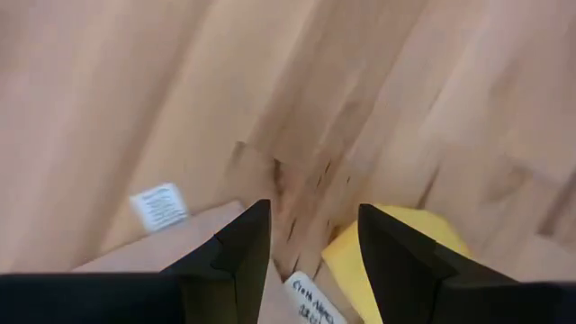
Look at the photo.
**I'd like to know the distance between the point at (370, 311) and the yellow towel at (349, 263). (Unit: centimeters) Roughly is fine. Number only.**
3

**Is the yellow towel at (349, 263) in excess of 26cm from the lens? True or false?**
False

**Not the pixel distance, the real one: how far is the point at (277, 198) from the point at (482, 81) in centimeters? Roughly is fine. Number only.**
12

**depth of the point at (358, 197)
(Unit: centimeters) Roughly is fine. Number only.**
16

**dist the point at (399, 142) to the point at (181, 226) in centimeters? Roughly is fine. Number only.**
12

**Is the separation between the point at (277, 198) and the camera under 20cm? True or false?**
True

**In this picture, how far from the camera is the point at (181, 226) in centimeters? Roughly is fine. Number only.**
16

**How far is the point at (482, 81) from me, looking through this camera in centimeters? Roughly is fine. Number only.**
15

